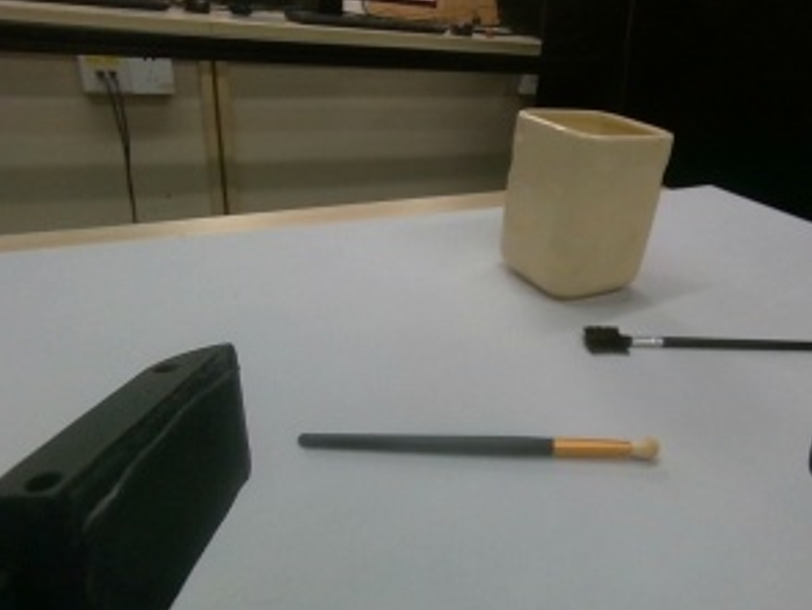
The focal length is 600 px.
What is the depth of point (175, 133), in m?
1.366
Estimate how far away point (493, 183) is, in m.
1.969
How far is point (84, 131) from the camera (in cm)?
125.1
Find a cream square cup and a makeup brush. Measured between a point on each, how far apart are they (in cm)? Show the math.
Cream square cup: pixel (589, 161), depth ≈ 35.6 cm
Makeup brush: pixel (606, 340), depth ≈ 35.7 cm
Offset across the image ≈ 10.7 cm
Depth offset = 35.7 - 35.6 = 0.1 cm
Total distance = √(offset across the image² + depth offset²) = √(10.7² + 0.1²) = 10.7 cm
